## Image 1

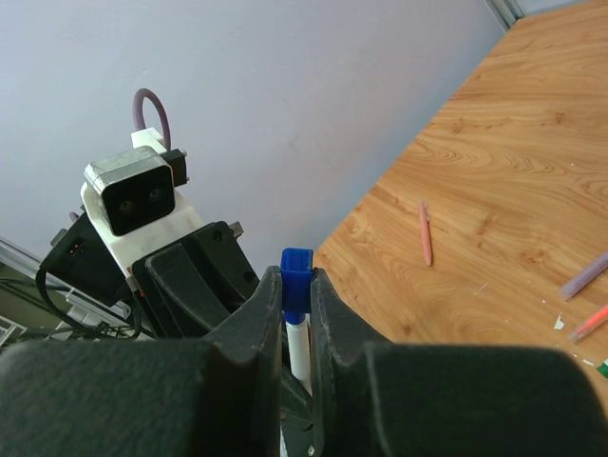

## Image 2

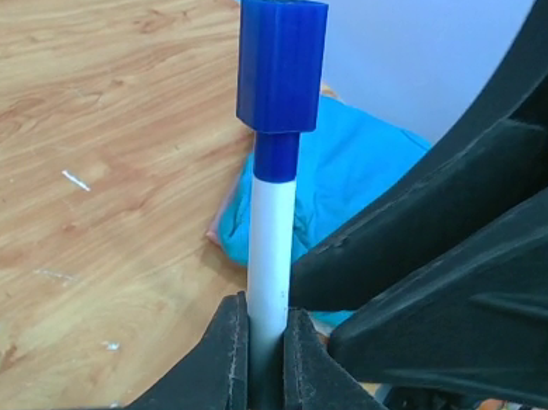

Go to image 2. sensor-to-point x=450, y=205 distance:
0.15 m
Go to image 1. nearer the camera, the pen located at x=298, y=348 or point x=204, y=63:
the pen located at x=298, y=348
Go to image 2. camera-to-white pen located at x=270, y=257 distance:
0.11 m
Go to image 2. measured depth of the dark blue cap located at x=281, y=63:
0.10 m
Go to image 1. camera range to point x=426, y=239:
0.54 m
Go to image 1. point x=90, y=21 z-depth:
0.62 m
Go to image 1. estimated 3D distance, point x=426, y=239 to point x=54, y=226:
0.69 m
